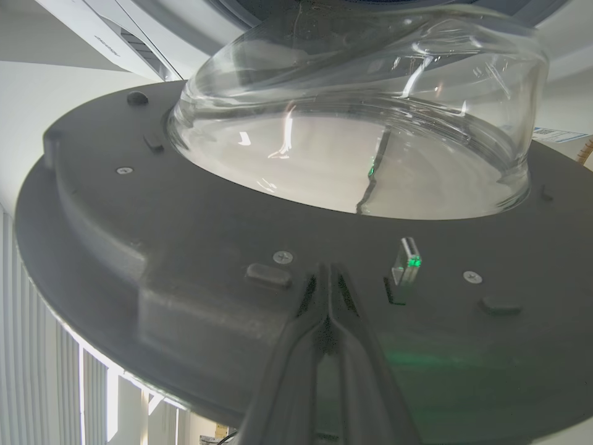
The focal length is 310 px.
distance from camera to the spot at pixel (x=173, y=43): 33.3 cm.
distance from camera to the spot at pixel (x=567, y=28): 27.4 cm.
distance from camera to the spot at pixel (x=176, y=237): 11.0 cm.
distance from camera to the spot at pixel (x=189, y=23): 31.6 cm.
